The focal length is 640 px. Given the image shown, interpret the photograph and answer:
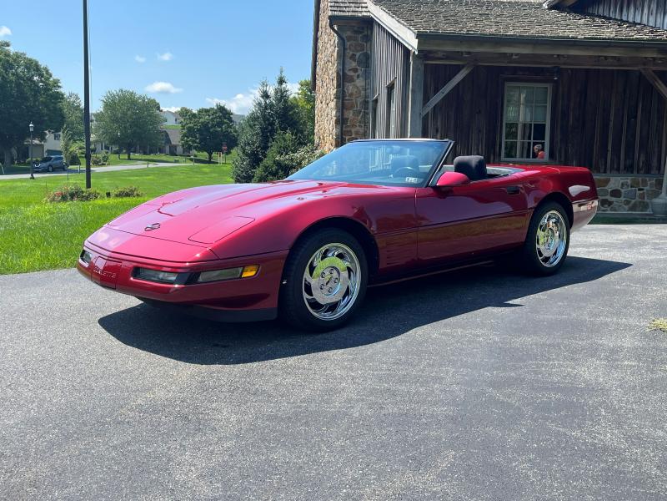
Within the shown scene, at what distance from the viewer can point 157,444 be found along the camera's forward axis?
2.58m

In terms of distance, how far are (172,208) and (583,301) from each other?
3189mm

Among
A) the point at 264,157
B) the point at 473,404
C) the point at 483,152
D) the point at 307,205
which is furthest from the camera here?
the point at 264,157

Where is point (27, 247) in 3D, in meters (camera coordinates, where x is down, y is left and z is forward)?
(-0.04, 3.69, 7.66)

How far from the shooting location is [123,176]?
4456 cm

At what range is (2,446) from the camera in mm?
2562

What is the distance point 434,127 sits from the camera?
12766 millimetres

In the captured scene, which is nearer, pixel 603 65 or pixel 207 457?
pixel 207 457

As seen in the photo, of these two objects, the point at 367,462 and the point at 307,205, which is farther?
the point at 307,205

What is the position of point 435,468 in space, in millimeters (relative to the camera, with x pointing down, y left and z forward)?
(827, -387, 2408)

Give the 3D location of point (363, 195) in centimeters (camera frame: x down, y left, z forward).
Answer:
(-38, -20, 439)

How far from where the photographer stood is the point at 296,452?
8.30ft

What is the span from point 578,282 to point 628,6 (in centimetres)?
1025

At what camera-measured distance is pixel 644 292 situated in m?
5.25

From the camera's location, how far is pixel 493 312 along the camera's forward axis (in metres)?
4.61

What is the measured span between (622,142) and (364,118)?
6.21m

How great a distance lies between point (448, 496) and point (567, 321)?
8.33 feet

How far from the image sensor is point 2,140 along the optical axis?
64.4 meters

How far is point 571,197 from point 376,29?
10253mm

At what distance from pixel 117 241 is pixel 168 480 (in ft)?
6.90

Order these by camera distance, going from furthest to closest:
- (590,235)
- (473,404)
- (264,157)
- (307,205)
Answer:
(264,157) → (590,235) → (307,205) → (473,404)

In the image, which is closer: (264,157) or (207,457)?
(207,457)

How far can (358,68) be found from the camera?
1608 cm
